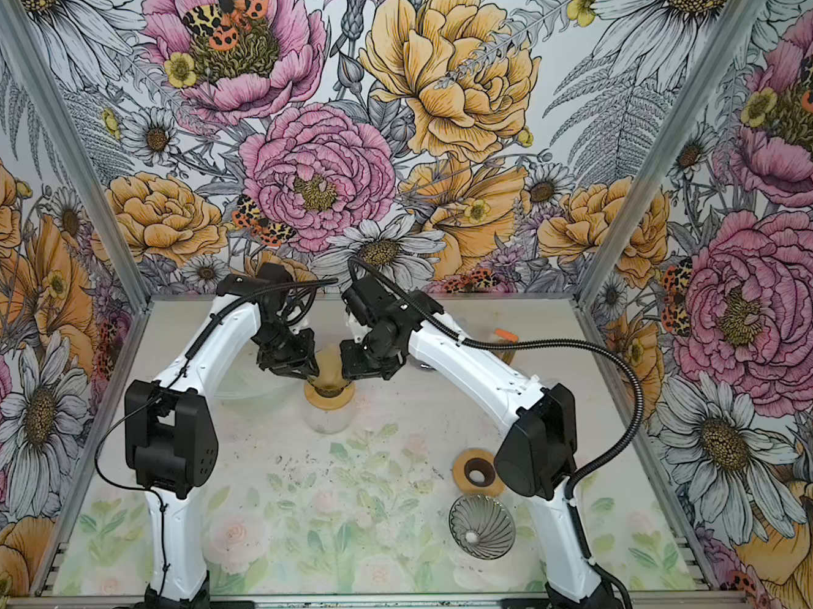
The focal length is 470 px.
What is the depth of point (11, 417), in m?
0.792
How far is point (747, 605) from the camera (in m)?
0.781
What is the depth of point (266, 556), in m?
0.824
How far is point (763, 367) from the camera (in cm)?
75.5
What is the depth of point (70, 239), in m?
0.972
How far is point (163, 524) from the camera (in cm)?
58.7
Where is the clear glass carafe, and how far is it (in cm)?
(327, 422), 100.5 cm
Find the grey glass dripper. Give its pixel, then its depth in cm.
(481, 524), 82.9 cm
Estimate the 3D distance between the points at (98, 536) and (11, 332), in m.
0.394
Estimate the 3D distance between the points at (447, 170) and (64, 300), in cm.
85.1
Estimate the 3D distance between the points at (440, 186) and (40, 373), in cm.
90.1
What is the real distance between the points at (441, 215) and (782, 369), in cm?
68.2
